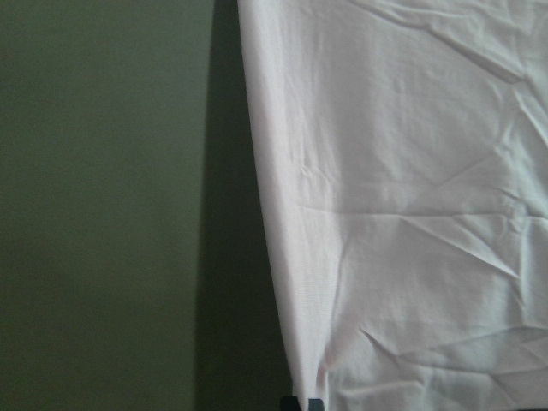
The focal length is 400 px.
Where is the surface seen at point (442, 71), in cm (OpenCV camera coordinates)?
(10.3, -8.4, 24.5)

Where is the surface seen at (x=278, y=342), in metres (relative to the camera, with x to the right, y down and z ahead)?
(0.002, 0.067, 0.197)

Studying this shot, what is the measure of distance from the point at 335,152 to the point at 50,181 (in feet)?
0.463

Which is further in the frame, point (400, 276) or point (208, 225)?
point (400, 276)

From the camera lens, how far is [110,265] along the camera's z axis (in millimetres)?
182

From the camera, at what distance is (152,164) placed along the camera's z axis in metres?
0.194

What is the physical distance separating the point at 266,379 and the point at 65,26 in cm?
19.7

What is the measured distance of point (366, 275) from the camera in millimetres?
213

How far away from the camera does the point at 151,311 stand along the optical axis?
184 mm

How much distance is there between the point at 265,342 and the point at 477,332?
0.123 metres

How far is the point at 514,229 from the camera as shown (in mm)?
242

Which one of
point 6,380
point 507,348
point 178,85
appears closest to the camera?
point 6,380

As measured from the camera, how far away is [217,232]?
19.7 centimetres

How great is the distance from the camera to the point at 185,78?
0.204 meters

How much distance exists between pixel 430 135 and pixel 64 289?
0.689ft

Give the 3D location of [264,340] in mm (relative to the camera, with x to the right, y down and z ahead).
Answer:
(-5, 65, 195)

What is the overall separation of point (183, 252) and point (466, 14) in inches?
9.11

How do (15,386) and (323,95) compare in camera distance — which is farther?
(323,95)

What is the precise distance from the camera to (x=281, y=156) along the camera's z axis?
20.7cm

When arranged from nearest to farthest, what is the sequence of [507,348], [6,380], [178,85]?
1. [6,380]
2. [178,85]
3. [507,348]

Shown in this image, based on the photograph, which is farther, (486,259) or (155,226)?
(486,259)

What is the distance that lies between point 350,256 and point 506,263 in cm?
10.1

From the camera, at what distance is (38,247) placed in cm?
17.6
